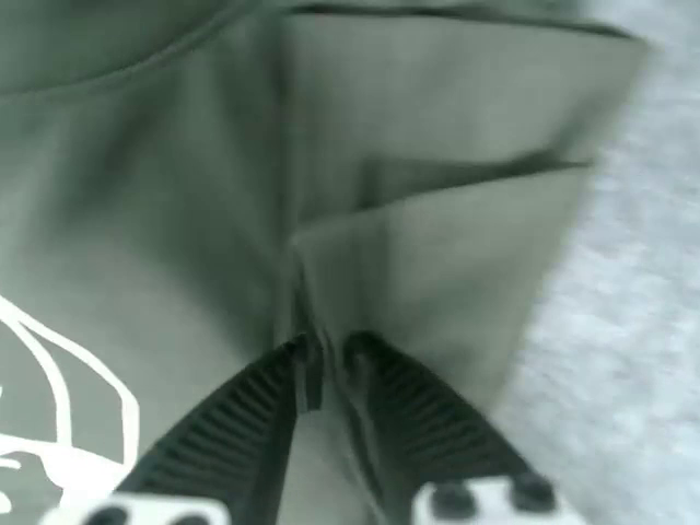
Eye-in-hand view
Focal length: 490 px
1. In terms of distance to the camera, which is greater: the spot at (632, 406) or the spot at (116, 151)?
The farther one is the spot at (632, 406).
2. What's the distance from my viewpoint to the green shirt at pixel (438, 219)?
It's roughly 132 millimetres from the lens.
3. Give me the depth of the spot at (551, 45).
Somewhere near 118 millimetres.
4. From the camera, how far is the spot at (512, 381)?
I'd say 150 millimetres.
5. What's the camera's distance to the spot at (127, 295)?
137 millimetres, roughly.
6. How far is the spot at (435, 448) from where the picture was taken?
Roughly 90 millimetres.
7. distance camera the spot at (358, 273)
138 millimetres or so.
